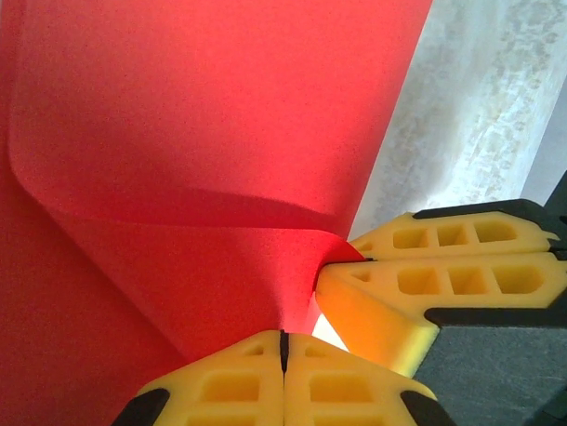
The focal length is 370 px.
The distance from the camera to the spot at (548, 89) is 14 inches.
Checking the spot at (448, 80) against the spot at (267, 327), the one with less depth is the spot at (267, 327).
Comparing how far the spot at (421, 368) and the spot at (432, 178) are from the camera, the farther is the spot at (432, 178).
